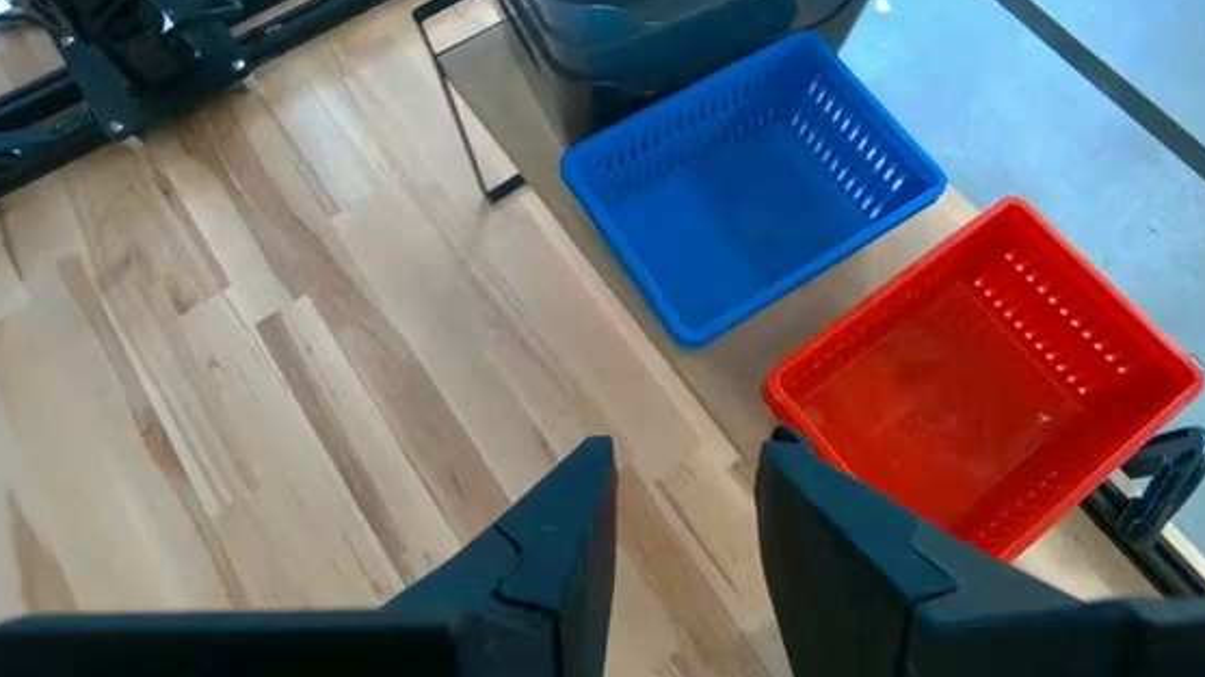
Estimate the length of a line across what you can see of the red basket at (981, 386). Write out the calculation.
True size ≈ 11.4 cm
Edge pixels: (891, 282), (1083, 497)
Size in pixels = √((1083 - 891)² + (497 - 282)²) = 288 px
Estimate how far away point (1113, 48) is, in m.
1.752
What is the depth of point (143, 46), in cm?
55.0
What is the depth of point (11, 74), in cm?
61.8
